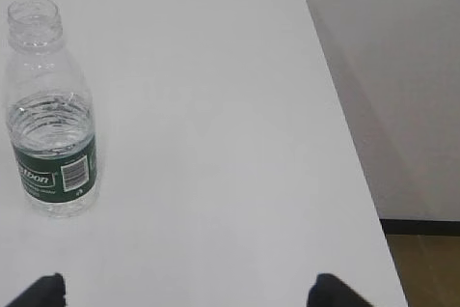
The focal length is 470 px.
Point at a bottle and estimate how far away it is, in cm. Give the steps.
Location: (52, 113)
Endpoints: (6, 110), (91, 99)
Apparent span = √((91 - 6)² + (110 - 99)²) = 86 px
Physical span ≈ 5.5 cm
Distance = focal length · physical span / apparent span = 470 · 5.5 / 86 = 30.1 cm
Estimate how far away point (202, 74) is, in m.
0.52
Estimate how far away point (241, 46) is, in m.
0.55
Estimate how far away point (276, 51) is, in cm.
55.7
